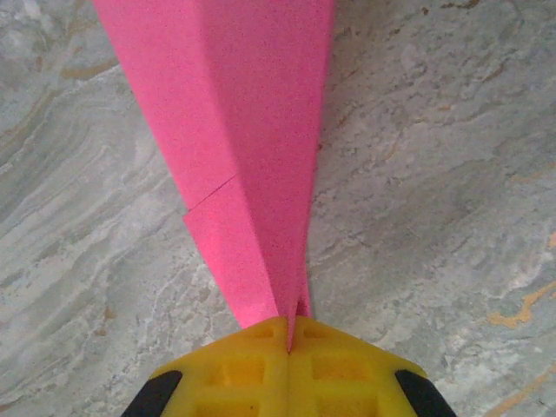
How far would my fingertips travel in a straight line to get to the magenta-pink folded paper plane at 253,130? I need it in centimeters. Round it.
It measures 6 cm.
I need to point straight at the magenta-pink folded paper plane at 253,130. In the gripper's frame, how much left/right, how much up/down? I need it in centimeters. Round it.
It's 1 cm left and 5 cm up in the gripper's frame.
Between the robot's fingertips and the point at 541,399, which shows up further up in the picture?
In the picture, the robot's fingertips appear further up.
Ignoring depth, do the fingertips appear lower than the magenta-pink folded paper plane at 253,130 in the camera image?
Yes.
